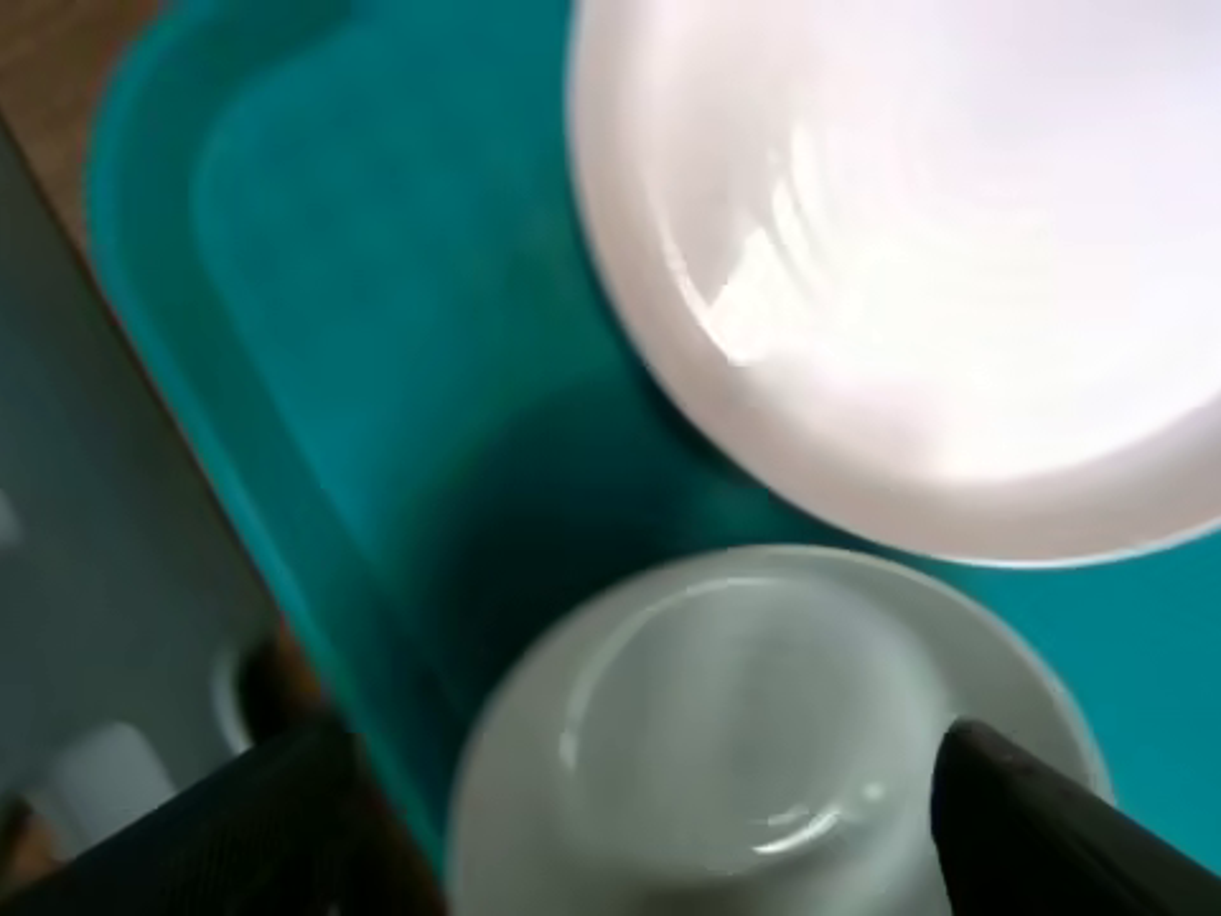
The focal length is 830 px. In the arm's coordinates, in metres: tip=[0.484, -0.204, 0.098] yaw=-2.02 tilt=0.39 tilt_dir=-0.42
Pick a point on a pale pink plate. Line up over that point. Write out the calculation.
Pale pink plate: pixel (980, 255)
Going straight down, the gripper lands at: (651, 581)
Gap right in the image ≈ 0.073 m
Gap up in the image ≈ 0.074 m
Image right, in the arm's axes = (cos(yaw), sin(yaw)) = (cos(-2.02), sin(-2.02)) = (-0.434, -0.901)
Image up, in the arm's axes = (-sin(yaw), cos(yaw)) = (0.901, -0.434)
Move = gap right * image right + gap up * image up = 0.073 * (-0.434, -0.901) + 0.074 * (0.901, -0.434) = (0.035, -0.098) m
New position = tip + move = (0.484, -0.204) + (0.035, -0.098) = (0.519, -0.302) m
Distance to move = sqrt(0.035^2 + (-0.098)^2) = 0.104 m
Lined up before the move (within 0.02 m)? 0.104 >= 0.02, so no
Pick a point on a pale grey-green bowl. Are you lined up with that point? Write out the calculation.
Pale grey-green bowl: pixel (761, 739)
Going straight down, the gripper lands at: (651, 581)
Gap right in the image ≈ 0.026 m
Gap up in the image ≈ -0.038 m
Image right, in the arm's axes = (cos(yaw), sin(yaw)) = (cos(-2.02), sin(-2.02)) = (-0.434, -0.901)
Image up, in the arm's axes = (-sin(yaw), cos(yaw)) = (0.901, -0.434)
Move = gap right * image right + gap up * image up = 0.026 * (-0.434, -0.901) + (-0.038) * (0.901, -0.434) = (-0.046, -0.007) m
New position = tip + move = (0.484, -0.204) + (-0.046, -0.007) = (0.438, -0.211) m
Distance to move = sqrt((-0.046)^2 + (-0.007)^2) = 0.047 m
Lined up (within 0.02 m)? 0.047 >= 0.02, so no
